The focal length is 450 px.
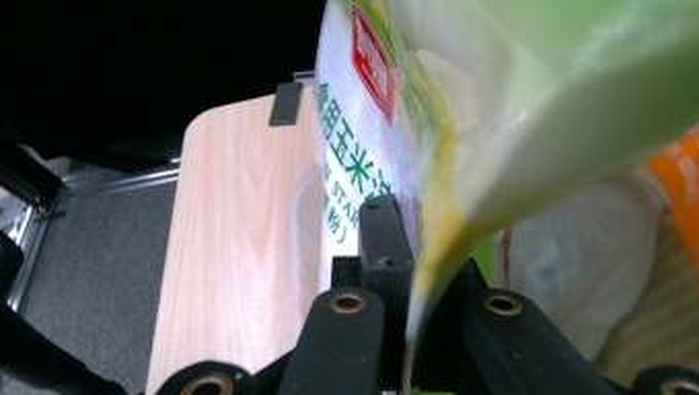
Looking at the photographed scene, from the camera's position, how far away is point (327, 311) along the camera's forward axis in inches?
2.75

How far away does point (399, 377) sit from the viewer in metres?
0.08

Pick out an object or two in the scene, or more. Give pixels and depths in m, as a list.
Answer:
- pale packet [576, 260]: 0.170 m

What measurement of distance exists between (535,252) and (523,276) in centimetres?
1.2

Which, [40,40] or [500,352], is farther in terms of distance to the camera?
[40,40]

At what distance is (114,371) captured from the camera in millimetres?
951

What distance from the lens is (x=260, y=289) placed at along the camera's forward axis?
27.5 cm

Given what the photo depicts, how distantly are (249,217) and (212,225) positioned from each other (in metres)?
0.03

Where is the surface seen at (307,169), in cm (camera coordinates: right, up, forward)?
(-3.0, 2.0, 31.8)

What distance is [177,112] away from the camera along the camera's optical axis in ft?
3.37

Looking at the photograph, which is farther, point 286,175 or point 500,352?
point 286,175

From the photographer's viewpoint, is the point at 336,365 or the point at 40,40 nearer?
the point at 336,365

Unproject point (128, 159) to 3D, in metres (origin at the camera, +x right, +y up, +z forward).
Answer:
(-0.600, 0.103, 1.214)

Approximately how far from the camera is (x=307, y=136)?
335mm

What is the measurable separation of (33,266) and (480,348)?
1373mm

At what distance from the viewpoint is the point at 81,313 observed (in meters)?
1.04

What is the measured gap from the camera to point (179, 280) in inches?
11.40

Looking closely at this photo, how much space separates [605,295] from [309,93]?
0.877 ft
